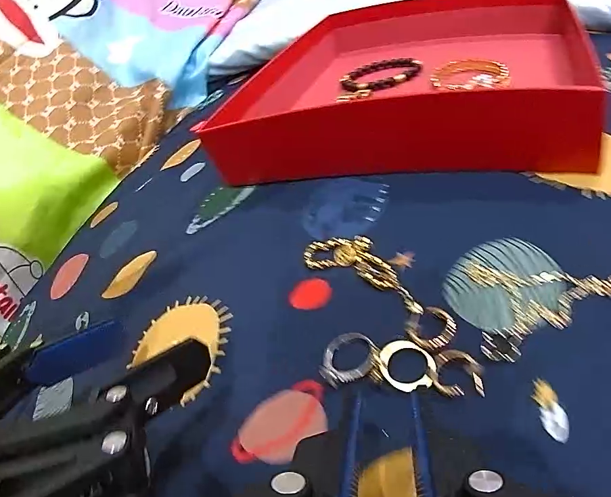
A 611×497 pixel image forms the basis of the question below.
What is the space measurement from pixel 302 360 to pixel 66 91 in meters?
0.474

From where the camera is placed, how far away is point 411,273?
18.0 cm

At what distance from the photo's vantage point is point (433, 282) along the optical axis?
0.172 metres

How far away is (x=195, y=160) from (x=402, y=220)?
23.0cm

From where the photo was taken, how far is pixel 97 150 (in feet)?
1.386

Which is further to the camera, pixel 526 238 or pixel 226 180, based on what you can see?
pixel 226 180

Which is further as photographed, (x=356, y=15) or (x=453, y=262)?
(x=356, y=15)

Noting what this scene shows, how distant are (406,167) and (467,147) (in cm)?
3.7

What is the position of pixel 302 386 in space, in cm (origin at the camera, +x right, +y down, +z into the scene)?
(-0.2, 5.5, 16.3)

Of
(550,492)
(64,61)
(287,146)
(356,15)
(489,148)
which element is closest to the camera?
(550,492)

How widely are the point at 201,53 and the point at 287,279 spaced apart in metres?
0.432

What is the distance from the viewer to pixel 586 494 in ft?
0.291

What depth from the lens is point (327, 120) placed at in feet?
0.720

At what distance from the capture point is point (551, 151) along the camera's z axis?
17.6cm

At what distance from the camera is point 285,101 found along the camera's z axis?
349mm

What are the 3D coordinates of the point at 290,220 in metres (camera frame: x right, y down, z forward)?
(-0.009, -0.016, 0.241)

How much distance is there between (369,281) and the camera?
0.610ft

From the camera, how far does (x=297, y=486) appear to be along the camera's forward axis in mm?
70

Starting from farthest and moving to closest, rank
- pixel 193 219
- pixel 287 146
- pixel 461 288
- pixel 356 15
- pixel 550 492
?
pixel 356 15 → pixel 193 219 → pixel 287 146 → pixel 461 288 → pixel 550 492

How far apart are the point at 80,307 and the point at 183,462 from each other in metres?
0.179

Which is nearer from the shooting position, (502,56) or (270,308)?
(270,308)

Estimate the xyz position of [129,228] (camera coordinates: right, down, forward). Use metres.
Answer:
(-0.147, -0.020, 0.329)

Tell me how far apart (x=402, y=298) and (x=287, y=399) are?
0.210 feet
